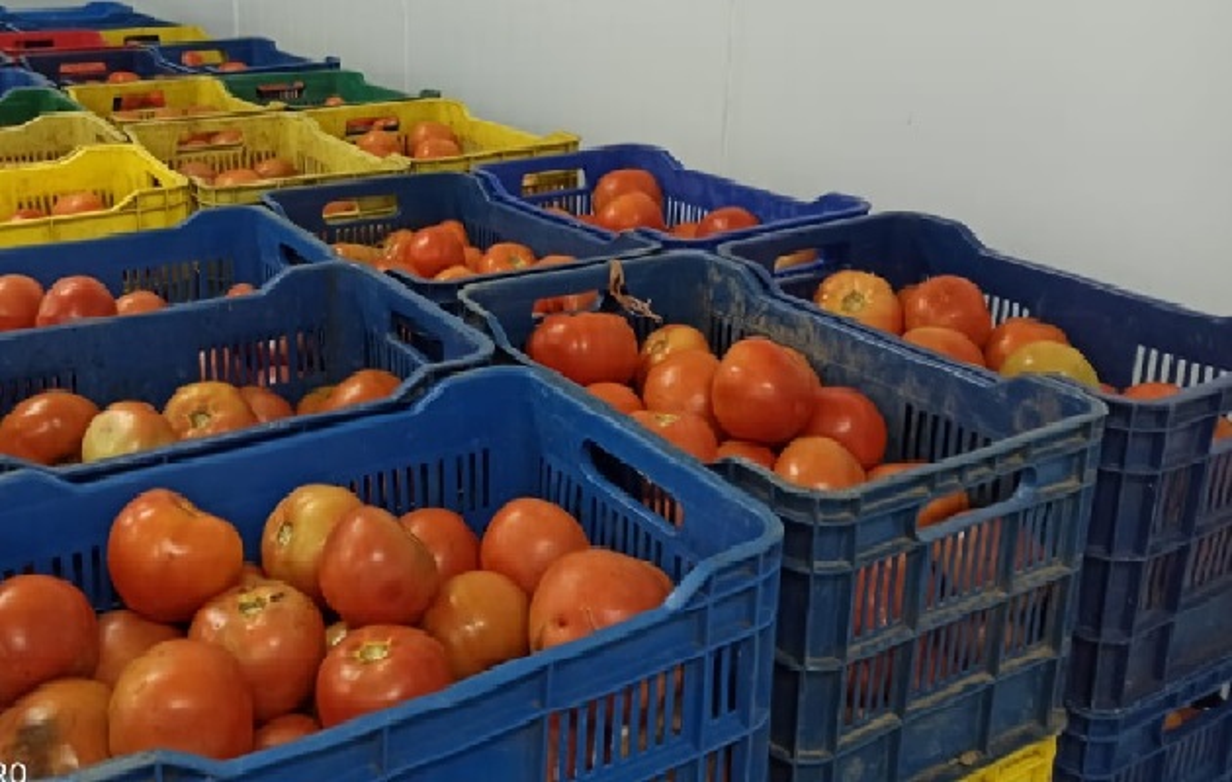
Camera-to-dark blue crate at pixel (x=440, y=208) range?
2.66 metres.
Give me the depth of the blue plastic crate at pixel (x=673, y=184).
2.72 metres.
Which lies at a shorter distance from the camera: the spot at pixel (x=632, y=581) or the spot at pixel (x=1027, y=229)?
The spot at pixel (x=632, y=581).
